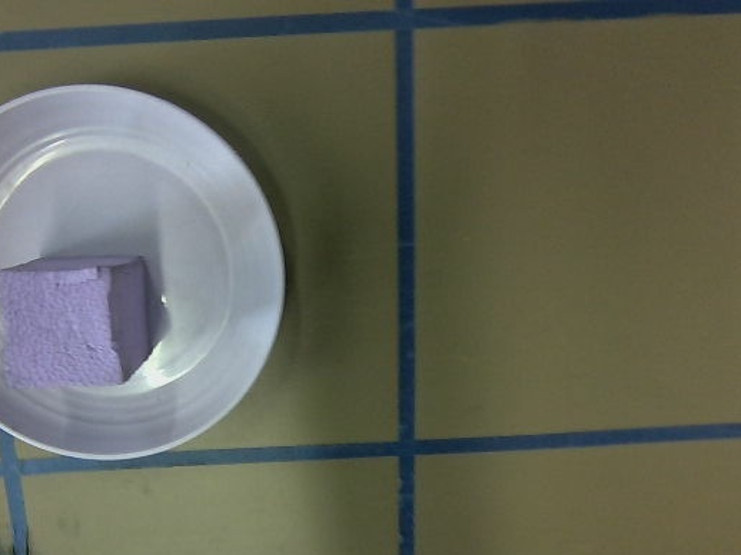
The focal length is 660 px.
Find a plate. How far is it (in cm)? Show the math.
Pixel: (76, 170)
Opposite edges: (96, 86), (96, 457)
Span in the image = 457 - 86 = 371 px
Physical span ~ 19.7 cm
Depth = focal length * physical span / span in the image = 660 * 19.7 / 371 = 35.0 cm
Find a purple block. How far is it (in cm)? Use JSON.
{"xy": [73, 311], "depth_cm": 31.4}
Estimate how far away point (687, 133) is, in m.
0.359
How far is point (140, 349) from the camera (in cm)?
35.9
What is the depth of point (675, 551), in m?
0.413
